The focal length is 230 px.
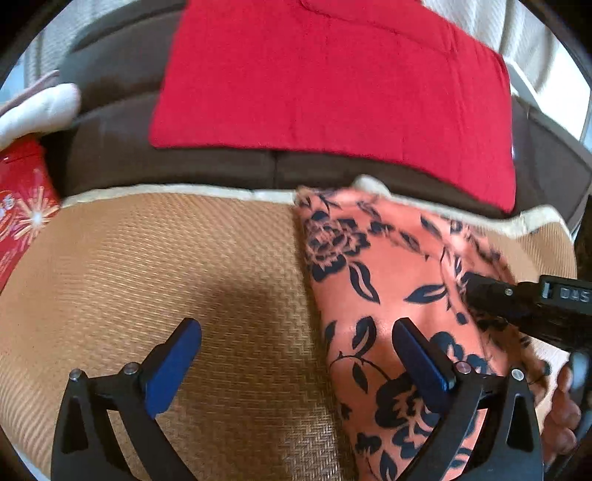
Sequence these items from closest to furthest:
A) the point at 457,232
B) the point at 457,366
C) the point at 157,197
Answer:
1. the point at 457,366
2. the point at 457,232
3. the point at 157,197

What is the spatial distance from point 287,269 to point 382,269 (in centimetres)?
11.9

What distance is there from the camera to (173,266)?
0.728 ft

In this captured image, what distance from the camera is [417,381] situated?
7.5 cm

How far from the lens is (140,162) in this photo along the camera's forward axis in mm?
324

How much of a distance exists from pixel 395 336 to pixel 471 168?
530 mm

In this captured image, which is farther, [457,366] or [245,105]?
[245,105]

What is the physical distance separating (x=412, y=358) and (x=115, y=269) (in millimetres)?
281

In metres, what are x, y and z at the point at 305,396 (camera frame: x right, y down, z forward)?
(0.008, 0.120, 0.163)

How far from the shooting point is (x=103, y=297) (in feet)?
0.565

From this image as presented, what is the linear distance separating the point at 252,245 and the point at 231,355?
0.130 m

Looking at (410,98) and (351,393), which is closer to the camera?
(351,393)

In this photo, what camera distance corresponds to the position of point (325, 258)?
6.87 inches

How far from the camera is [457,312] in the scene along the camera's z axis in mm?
123

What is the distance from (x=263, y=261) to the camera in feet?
0.824

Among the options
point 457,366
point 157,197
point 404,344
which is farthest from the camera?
point 157,197

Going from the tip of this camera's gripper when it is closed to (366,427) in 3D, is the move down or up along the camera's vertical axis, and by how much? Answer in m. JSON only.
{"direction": "down", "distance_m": 0.065}

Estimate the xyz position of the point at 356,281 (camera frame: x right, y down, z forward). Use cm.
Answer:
(4.2, 1.9, 15.2)

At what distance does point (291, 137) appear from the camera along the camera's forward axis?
35.1 centimetres

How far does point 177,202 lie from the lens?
28.8cm

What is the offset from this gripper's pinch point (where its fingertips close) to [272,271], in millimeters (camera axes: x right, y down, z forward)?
(-25, -16, 114)

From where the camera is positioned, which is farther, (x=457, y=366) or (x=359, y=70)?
(x=359, y=70)

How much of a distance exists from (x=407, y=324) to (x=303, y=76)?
40.0 centimetres

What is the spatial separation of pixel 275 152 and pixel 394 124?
233 millimetres

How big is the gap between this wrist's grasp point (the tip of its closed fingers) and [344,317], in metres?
0.034

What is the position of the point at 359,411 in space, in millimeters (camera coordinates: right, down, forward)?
(37, 93, 106)

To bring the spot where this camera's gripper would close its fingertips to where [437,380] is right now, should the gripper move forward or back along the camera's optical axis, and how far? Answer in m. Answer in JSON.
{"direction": "back", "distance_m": 0.070}
